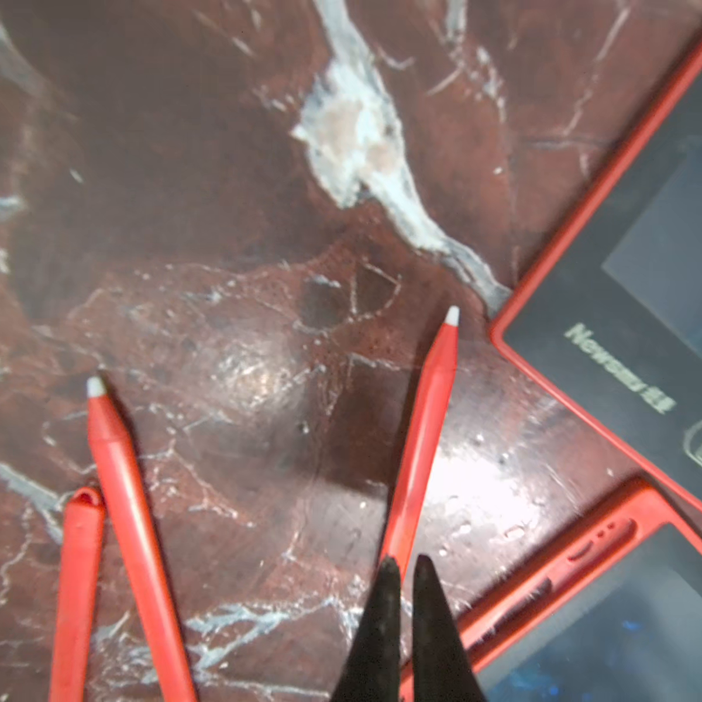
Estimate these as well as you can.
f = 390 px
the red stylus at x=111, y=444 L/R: Left.
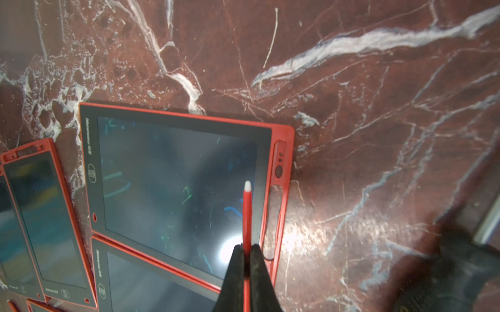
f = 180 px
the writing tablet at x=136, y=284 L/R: Left.
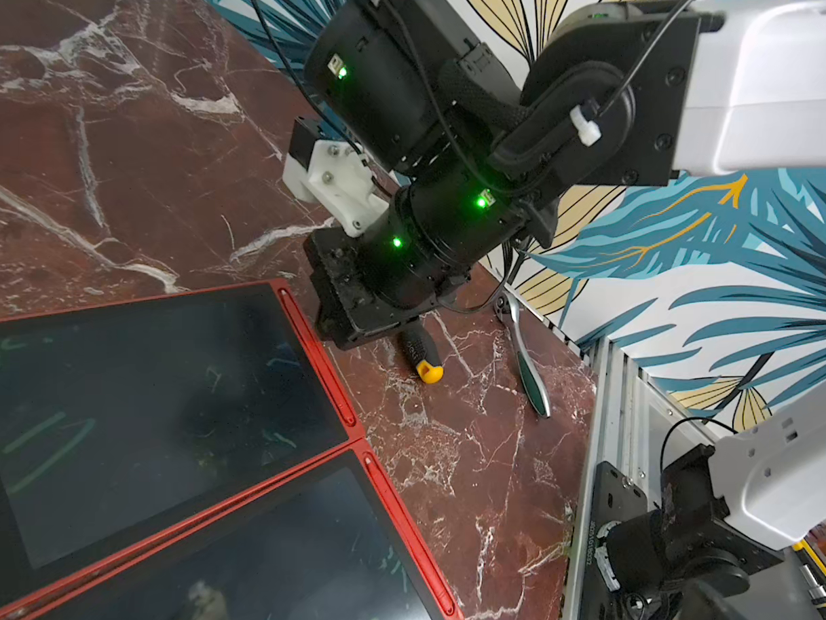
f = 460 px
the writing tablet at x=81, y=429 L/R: Left.
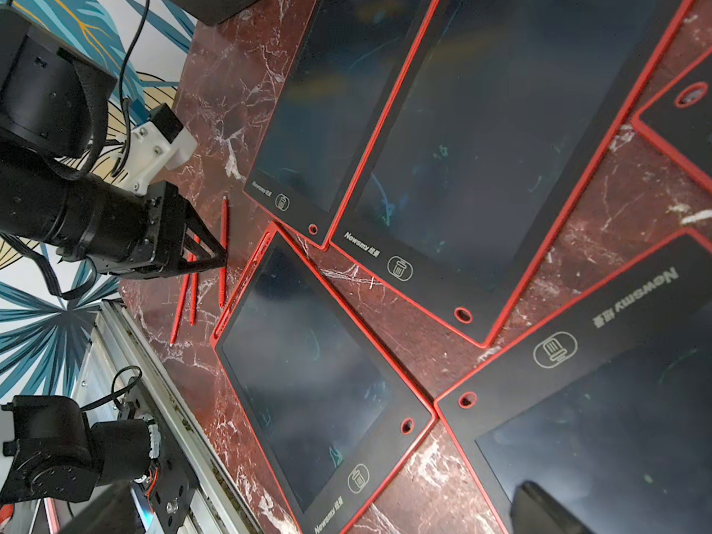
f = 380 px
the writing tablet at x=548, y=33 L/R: Right.
